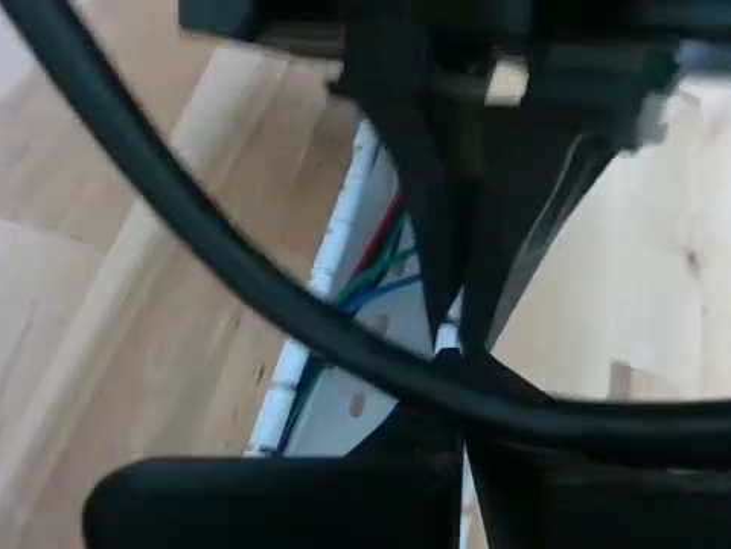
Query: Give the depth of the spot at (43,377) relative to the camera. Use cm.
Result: 14.3cm.
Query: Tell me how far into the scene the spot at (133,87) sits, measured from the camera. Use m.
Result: That's 0.178m.
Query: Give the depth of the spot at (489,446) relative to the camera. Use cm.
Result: I'd estimate 7.7cm.
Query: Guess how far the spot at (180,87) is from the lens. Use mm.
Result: That's 181mm.
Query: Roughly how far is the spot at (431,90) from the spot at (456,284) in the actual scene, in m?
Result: It comes to 0.045m.
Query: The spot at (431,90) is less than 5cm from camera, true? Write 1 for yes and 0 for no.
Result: 0
